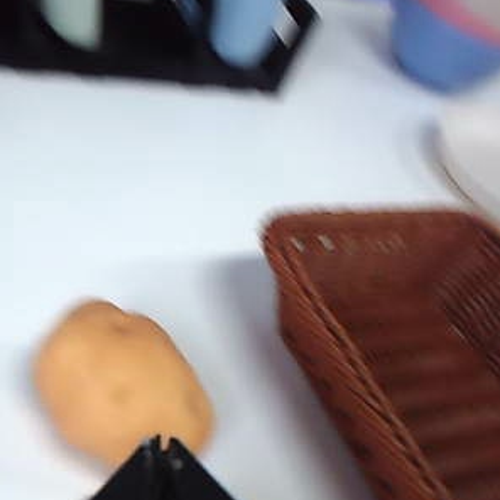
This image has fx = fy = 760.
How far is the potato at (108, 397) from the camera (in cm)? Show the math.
Actual size ≈ 6.5 cm
Edges: (56, 433), (178, 351)
Size in the image = √((178 - 56)² + (433 - 351)²) = 147 px
Distance from the camera = focal length · actual size / size in the image = 760 · 6.5 / 147 = 33.6 cm
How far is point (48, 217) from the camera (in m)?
0.468
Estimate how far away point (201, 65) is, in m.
0.623
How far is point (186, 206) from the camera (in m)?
0.520
